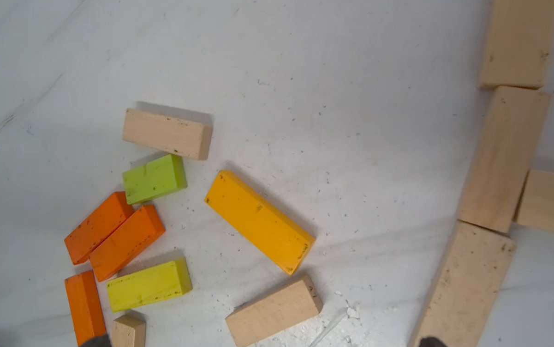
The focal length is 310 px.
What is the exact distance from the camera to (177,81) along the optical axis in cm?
28.3

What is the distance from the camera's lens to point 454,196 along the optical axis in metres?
0.203

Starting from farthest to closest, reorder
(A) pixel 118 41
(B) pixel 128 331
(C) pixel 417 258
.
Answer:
1. (A) pixel 118 41
2. (B) pixel 128 331
3. (C) pixel 417 258

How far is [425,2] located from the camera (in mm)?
211

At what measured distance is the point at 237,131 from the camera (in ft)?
0.851

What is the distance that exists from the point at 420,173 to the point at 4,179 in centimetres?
47.1

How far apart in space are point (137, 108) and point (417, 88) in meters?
0.247

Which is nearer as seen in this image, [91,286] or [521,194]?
[521,194]

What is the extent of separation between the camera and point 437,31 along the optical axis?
8.21 inches

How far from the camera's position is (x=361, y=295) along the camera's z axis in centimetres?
22.1

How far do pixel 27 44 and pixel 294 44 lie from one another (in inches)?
13.47

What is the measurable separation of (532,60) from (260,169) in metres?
0.179

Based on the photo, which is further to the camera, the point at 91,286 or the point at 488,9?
the point at 91,286

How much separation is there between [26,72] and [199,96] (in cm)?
25.5

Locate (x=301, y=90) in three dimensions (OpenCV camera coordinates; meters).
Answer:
(0.018, -0.059, 0.240)

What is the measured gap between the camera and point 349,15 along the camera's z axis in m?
0.229

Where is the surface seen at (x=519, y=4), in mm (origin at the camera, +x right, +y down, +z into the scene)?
(135, -88, 180)

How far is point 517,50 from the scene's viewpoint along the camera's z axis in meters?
0.180

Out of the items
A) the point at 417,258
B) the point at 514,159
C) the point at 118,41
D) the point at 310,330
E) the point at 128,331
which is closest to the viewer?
the point at 514,159

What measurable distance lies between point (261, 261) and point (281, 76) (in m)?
0.138

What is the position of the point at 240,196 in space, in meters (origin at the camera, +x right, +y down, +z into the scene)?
(-0.030, 0.017, 0.241)

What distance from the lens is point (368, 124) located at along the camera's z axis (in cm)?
22.2

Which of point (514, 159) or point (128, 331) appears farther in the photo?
point (128, 331)
